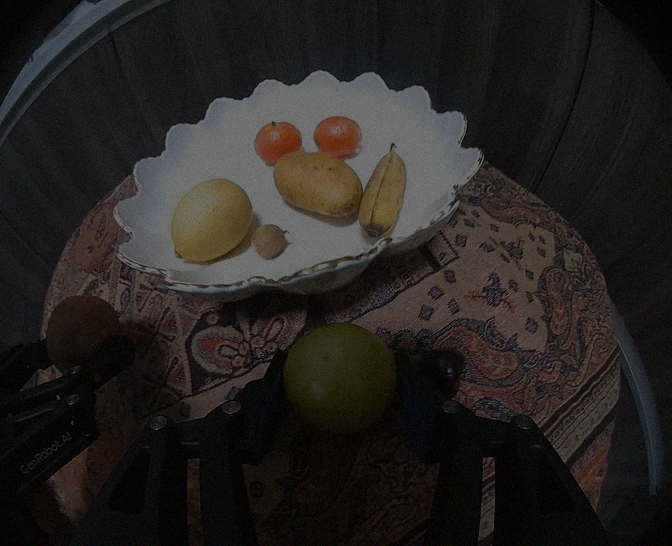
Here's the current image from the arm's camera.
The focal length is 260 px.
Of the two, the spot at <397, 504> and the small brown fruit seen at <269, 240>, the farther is the small brown fruit seen at <269, 240>.
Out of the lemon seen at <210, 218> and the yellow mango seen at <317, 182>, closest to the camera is the lemon.
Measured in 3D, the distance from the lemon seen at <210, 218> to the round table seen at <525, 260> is 9.0 in.
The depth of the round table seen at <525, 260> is 6.6 in.
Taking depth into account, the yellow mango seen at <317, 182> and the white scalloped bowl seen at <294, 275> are 3.8 in apart.
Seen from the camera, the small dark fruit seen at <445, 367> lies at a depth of 4.6 in.
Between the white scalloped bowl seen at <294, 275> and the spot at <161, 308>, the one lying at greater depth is the spot at <161, 308>.
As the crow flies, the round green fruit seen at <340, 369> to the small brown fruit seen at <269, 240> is 4.3 in.
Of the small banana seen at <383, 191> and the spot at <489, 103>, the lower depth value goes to the small banana seen at <383, 191>.
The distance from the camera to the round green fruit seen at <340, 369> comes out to 3.4 in.
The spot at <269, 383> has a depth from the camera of 3.5 in.
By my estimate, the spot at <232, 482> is 1.7 in from the camera.
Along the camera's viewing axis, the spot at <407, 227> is 6.0 in out.
